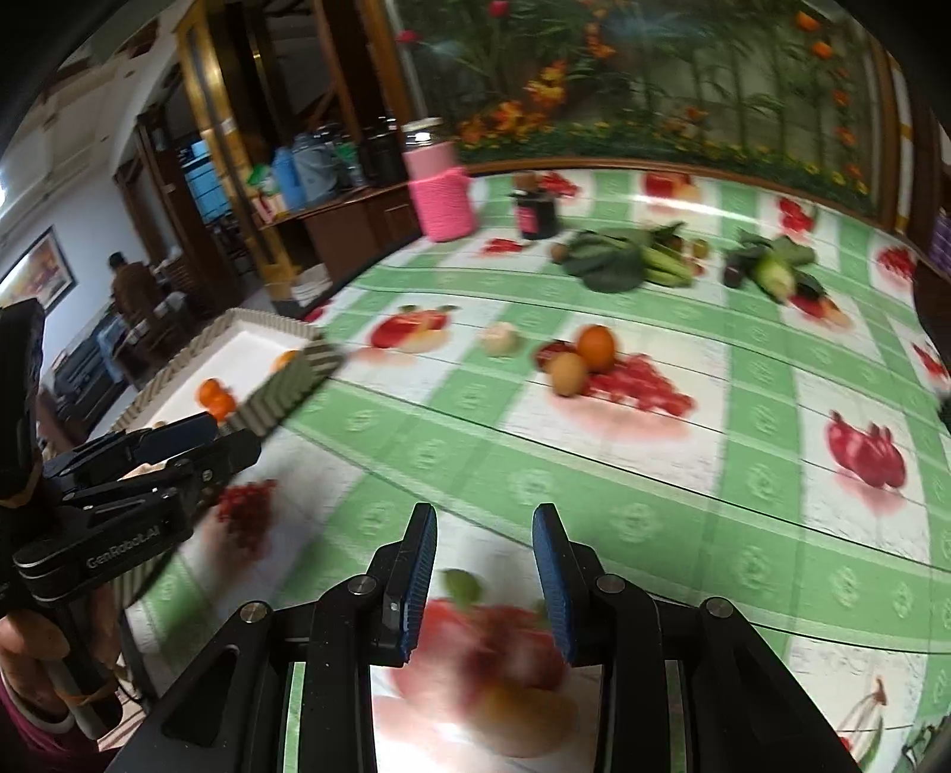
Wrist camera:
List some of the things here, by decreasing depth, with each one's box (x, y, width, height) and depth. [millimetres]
- blue plastic jug: [272, 147, 35, 63]; 1217 mm
- pink bottle: [402, 118, 75, 124]; 412 mm
- brown round fruit: [550, 243, 19, 21]; 351 mm
- brown round fruit: [692, 240, 18, 19]; 323 mm
- orange fruit: [196, 378, 28, 29]; 284 mm
- garlic bulb: [480, 322, 39, 35]; 261 mm
- green eggplant: [750, 252, 46, 52]; 251 mm
- orange fruit: [575, 325, 42, 48]; 221 mm
- brown round fruit: [547, 352, 41, 45]; 217 mm

